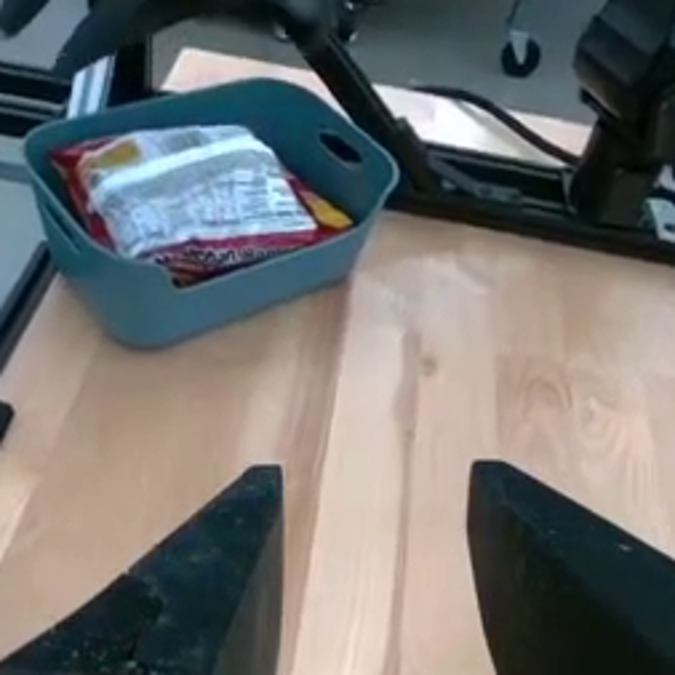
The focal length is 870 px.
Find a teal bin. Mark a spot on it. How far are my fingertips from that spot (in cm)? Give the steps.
Where the fingertips would meet: at (373, 498), depth ≈ 10.9 cm
Teal bin: at (153, 313), depth ≈ 47.5 cm
Forward = object depth − fingertip depth = 47.5 − 10.9 = 36.6 cm
Right of the fingertips ≈ -8.5 cm
Down from the fingertips ≈ -3.9 cm
Total distance = √(forward² + right² + down²) = √(36.6² + (-8.5)² + (-3.9)²) = 37.8 cm
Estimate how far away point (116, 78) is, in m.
0.57
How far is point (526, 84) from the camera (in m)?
2.67
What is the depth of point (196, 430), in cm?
46.4
